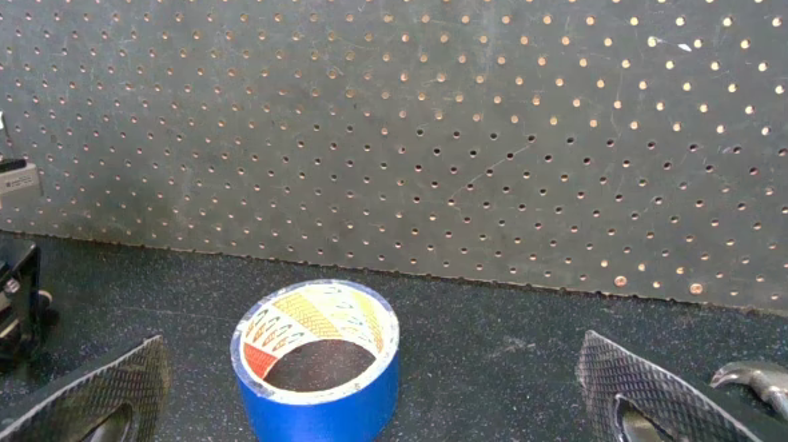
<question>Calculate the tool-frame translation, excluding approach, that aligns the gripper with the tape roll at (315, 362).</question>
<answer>Move the gripper 4.1 cm to the left and 15.0 cm down.</answer>
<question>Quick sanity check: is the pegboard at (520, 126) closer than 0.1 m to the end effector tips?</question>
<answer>Nope.</answer>
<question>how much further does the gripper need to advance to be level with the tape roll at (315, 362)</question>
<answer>12.8 cm.</answer>
